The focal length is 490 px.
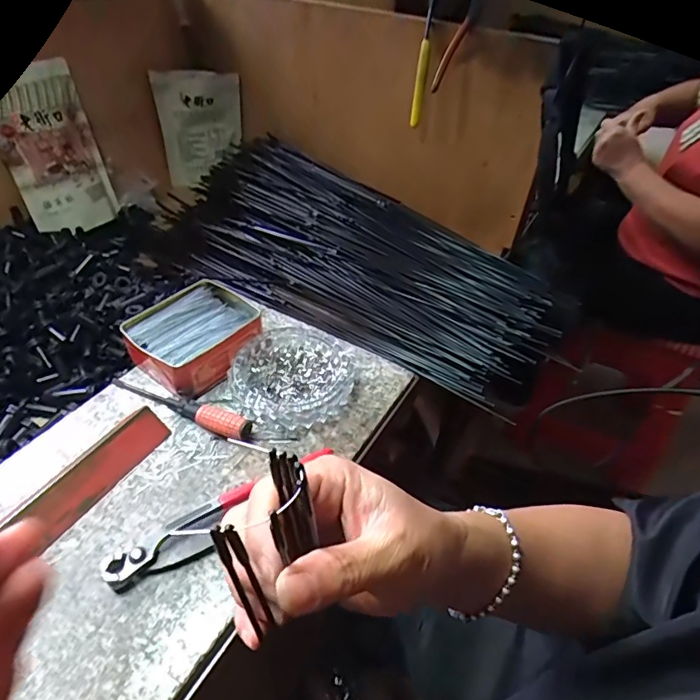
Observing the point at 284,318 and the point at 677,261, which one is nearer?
the point at 284,318

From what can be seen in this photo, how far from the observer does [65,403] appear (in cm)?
50.5

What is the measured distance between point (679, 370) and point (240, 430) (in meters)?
1.239

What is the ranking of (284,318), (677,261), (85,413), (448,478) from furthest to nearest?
1. (448,478)
2. (677,261)
3. (284,318)
4. (85,413)

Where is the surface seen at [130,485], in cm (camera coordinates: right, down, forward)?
(-19.3, 11.9, 42.8)

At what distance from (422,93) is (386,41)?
0.084m

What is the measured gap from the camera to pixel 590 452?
4.791ft

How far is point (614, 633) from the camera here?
292 millimetres

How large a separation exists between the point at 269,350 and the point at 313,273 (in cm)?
17.0

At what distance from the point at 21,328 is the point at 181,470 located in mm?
249

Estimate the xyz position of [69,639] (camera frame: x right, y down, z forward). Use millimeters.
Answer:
(-195, 201, 338)

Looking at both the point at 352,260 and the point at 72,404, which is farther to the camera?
the point at 352,260

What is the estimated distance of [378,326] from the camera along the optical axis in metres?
0.604

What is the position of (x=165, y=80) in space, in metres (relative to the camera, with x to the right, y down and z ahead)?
(-0.303, -0.442, 0.800)

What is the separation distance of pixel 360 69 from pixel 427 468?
900mm

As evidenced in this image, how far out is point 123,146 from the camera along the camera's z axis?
80.9 cm

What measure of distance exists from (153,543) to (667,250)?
105.6 centimetres

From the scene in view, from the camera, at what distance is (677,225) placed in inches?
36.74

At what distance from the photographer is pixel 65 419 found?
48.3 centimetres

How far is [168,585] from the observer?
14.46 inches

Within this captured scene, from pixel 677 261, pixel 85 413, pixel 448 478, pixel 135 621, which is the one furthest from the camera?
pixel 448 478

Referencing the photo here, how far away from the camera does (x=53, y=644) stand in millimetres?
335

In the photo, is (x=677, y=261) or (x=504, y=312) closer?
(x=504, y=312)
